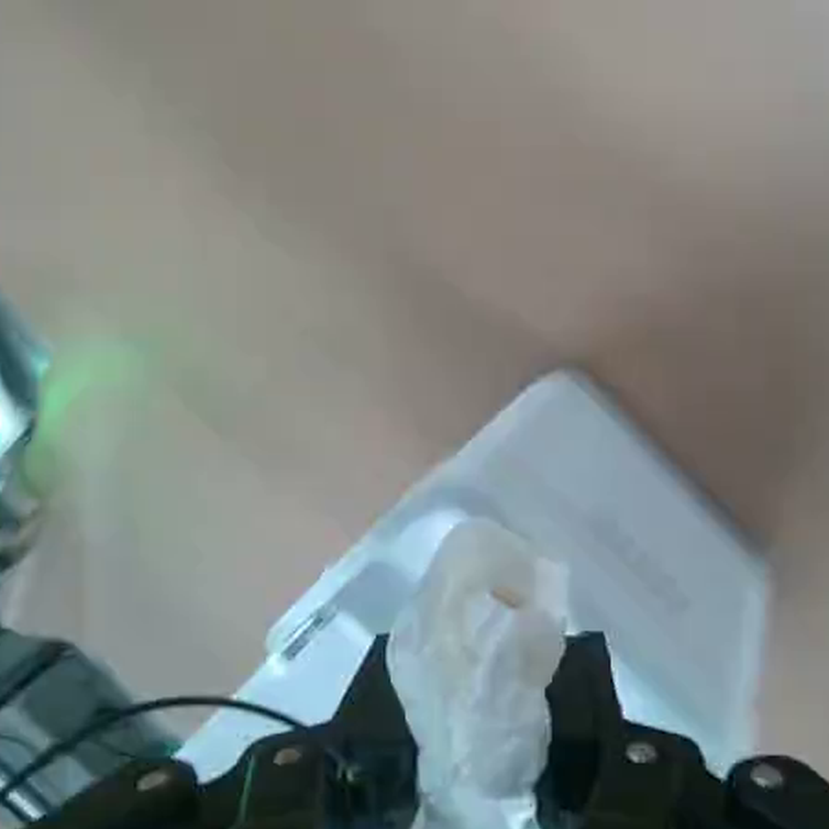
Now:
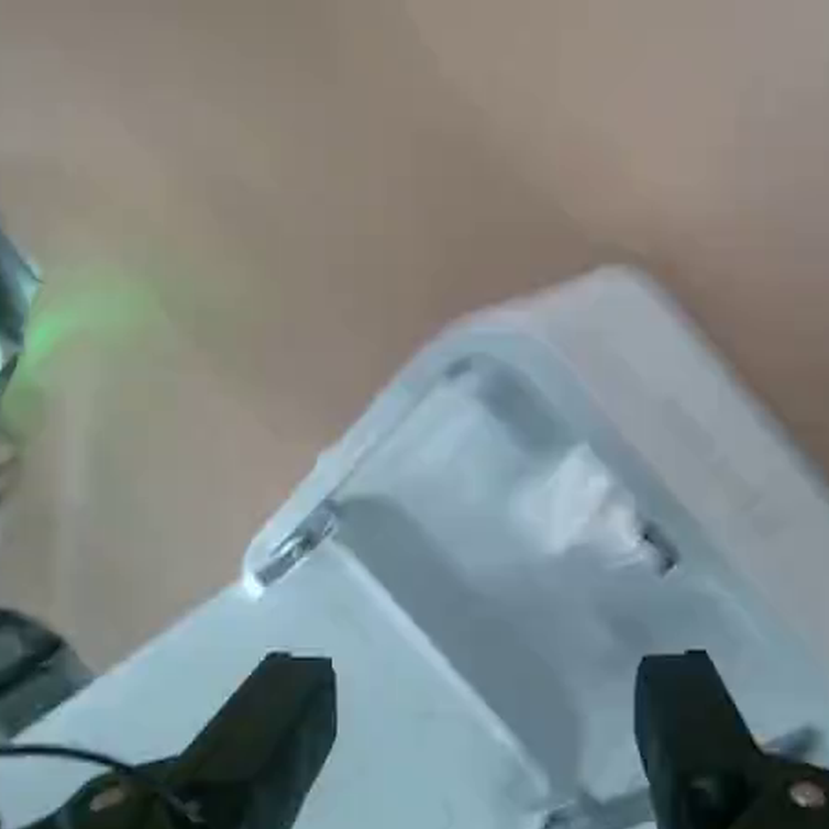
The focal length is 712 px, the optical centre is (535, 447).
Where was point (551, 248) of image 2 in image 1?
[500, 346]
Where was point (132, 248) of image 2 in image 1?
[132, 332]
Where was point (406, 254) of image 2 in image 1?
[377, 346]
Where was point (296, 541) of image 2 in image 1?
[311, 621]
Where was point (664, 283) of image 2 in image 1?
[597, 377]
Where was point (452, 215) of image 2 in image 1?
[414, 316]
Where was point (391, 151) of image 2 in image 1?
[357, 262]
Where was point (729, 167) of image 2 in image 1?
[643, 288]
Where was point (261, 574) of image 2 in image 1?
[286, 652]
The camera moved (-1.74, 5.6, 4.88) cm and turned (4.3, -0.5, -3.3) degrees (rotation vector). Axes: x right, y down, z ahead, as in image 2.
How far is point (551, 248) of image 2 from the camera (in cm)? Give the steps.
Match in image 1: (500, 346)
Lens distortion: small
Corrected for the turn = (500, 346) rotated by (-4.3, 0.5, 3.3) degrees = (511, 398)
Shift in y = 398 - 248 = 150 px
Pixels from centre = 398 - 447 = -49 px
Depth = (focal length × move down - pixels from centre × move ahead) / shift = (712 × 5.6 - (-49) × 4.88) / 150 = (3987.2 - (-239.12)) / 150 = 4226.32 / 150 = 28.2 cm
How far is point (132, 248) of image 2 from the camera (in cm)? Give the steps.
Match in image 1: (132, 332)
Lens distortion: small
Corrected for the turn = (132, 332) rotated by (-4.3, 0.5, 3.3) degrees = (150, 364)
Shift in y = 364 - 248 = 116 px
Pixels from centre = 364 - 447 = -83 px
Depth = (focal length × move down - pixels from centre × move ahead) / shift = (712 × 5.6 - (-83) × 4.88) / 116 = (3987.2 - (-405.04)) / 116 = 4392.24 / 116 = 37.9 cm
